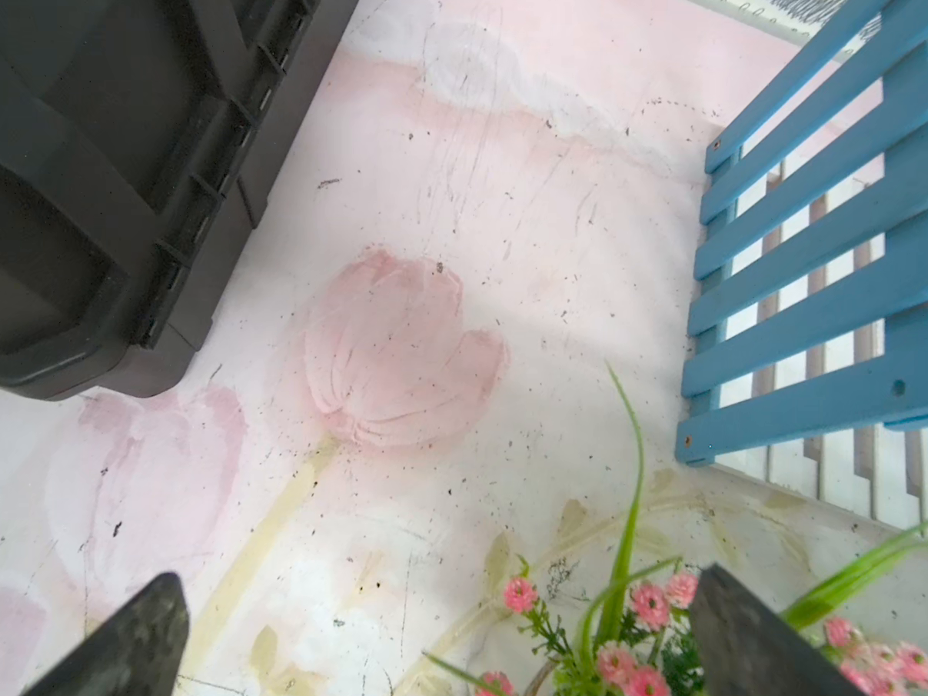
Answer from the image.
The gap from the gripper tips to the blue-framed white slatted rack at pixel x=853, y=295 is around 188 mm.
